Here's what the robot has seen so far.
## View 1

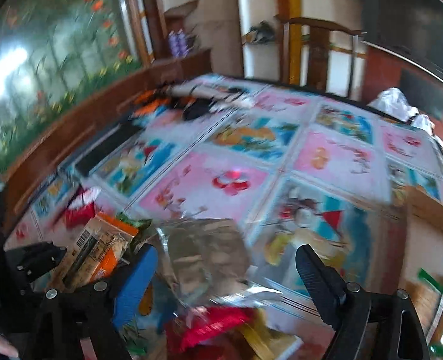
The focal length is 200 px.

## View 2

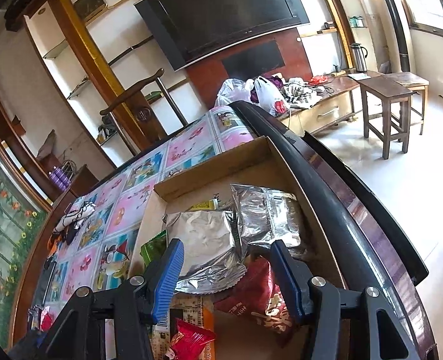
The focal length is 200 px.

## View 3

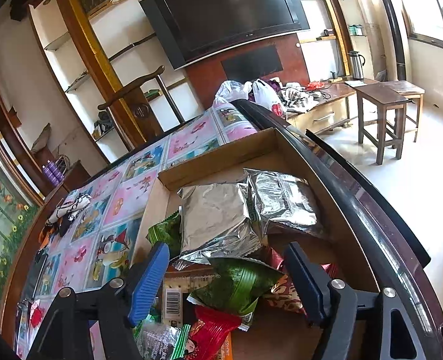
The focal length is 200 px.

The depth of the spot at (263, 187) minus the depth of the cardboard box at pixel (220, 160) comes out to -12 centimeters.
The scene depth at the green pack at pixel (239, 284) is 10 centimeters.
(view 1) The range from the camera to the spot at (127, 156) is 32 centimeters.
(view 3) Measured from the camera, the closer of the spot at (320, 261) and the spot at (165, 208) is the spot at (320, 261).
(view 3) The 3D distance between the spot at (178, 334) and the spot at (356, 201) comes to 21 centimeters.
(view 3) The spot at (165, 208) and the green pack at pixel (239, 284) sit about 21 centimeters from each other.
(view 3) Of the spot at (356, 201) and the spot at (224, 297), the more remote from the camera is the spot at (356, 201).
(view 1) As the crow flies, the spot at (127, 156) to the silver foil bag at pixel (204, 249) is 26 centimeters.
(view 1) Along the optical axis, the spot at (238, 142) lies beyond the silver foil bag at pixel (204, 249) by 17 centimeters.
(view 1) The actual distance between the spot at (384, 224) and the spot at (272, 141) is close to 21 centimeters.
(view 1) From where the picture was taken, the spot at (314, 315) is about 12 centimeters away.
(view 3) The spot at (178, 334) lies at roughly 10 centimeters from the camera.
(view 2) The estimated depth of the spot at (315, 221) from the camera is 14 centimeters.
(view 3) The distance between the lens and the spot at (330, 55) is 149 centimeters.
